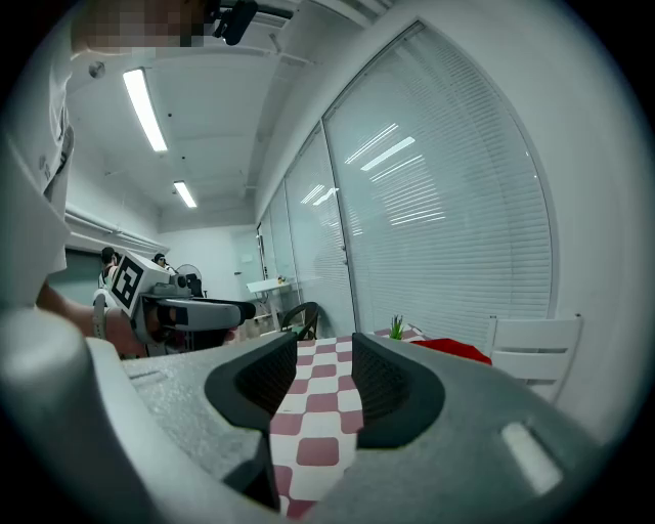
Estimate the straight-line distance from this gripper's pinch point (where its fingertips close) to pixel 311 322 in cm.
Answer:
139.5

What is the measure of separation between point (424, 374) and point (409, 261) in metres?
0.781

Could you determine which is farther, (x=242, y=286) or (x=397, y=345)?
(x=242, y=286)

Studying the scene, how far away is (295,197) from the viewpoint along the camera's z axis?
1850 millimetres

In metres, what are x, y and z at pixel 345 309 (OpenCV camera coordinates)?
(0.172, 0.418, 1.224)

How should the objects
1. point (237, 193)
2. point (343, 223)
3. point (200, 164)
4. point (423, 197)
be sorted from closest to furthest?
point (423, 197), point (343, 223), point (200, 164), point (237, 193)

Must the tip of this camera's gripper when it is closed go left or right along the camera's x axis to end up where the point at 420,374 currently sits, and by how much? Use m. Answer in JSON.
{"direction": "right", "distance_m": 0.048}

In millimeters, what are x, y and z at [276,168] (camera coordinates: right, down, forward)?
(-785, -1497, 2279)

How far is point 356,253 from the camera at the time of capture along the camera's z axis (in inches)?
41.91

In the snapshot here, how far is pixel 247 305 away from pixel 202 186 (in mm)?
4427

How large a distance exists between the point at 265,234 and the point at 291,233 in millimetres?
1731

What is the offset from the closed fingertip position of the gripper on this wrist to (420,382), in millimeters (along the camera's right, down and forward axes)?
(46, -2, -59)

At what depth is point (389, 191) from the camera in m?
0.769

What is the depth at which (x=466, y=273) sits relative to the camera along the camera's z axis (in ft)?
1.618

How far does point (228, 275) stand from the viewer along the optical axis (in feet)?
12.796

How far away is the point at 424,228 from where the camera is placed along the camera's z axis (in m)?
0.638

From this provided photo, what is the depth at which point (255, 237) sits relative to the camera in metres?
4.344

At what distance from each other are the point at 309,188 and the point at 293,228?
64.5cm

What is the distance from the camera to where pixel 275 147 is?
2.247m

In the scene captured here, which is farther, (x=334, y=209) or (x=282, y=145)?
(x=282, y=145)

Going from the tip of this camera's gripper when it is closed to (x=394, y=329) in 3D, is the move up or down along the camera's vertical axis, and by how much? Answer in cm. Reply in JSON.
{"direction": "down", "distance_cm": 21.1}

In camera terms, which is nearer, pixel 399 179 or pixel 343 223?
pixel 399 179

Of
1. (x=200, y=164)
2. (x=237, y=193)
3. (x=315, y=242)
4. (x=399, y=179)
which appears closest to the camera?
(x=399, y=179)

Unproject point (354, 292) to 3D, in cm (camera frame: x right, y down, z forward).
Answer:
(22.5, 24.9, 112.3)

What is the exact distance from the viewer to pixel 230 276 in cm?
392.1

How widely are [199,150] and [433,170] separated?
137.99 inches

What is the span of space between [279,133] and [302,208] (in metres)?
1.557
